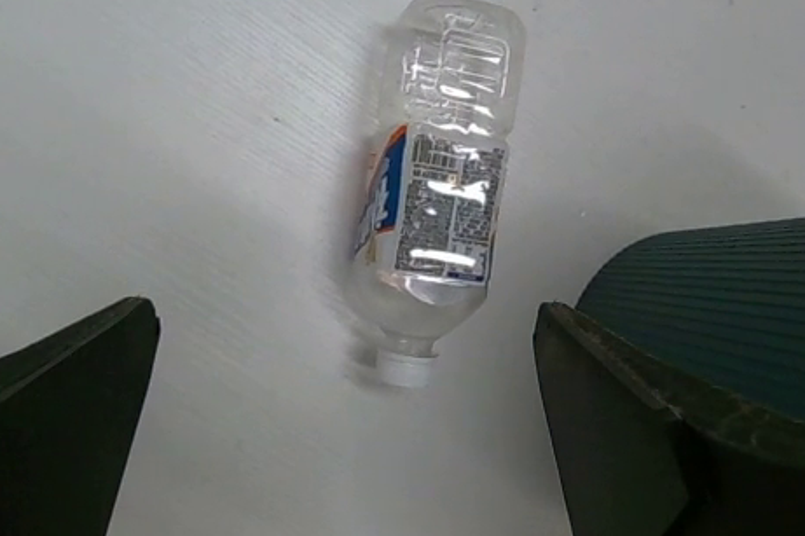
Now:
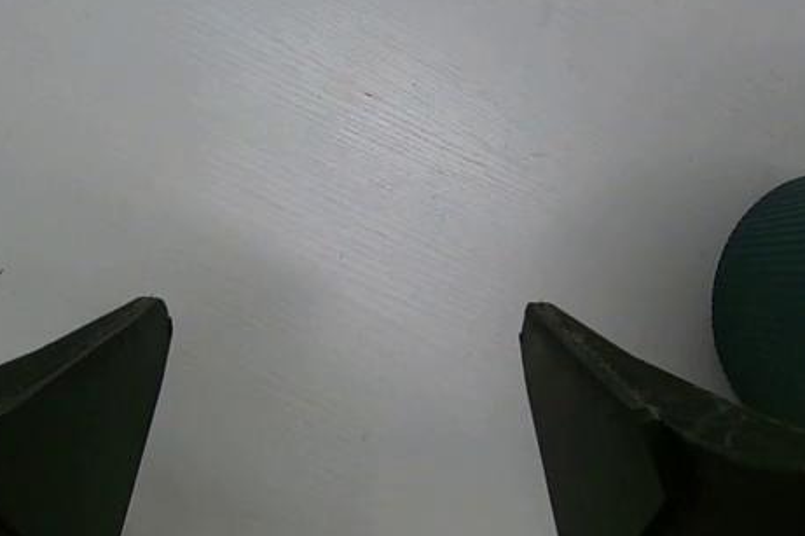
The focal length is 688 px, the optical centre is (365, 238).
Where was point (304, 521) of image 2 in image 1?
[171, 517]
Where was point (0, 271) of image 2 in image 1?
out of view
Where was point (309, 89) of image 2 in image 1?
[218, 108]
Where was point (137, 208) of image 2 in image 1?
[34, 206]
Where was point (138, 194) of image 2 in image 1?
[37, 193]
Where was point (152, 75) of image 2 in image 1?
[63, 78]
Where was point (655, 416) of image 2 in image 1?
on the gripper
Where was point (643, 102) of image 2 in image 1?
[539, 153]
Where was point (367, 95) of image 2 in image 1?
[274, 119]
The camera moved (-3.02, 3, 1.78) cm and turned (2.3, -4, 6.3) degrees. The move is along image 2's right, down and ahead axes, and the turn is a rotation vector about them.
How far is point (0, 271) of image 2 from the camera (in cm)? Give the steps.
Match in image 1: out of view, so can't triangulate
Depth ≈ 32.5 cm
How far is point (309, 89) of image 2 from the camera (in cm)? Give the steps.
Match in image 1: (218, 108)
Lens distortion: small
Corrected for the turn = (218, 108) rotated by (-2.3, 4, -6.3) degrees = (257, 152)
Disparity in y = 152 - 89 = 63 px
Pixels from centre = 152 - 238 = -86 px
Depth = (focal length · move down - pixels from centre · move ahead) / disparity = (688 · 3 - (-86) · 1.78) / 63 = (2064 - (-153.08)) / 63 = 2217.08 / 63 = 35.2 cm
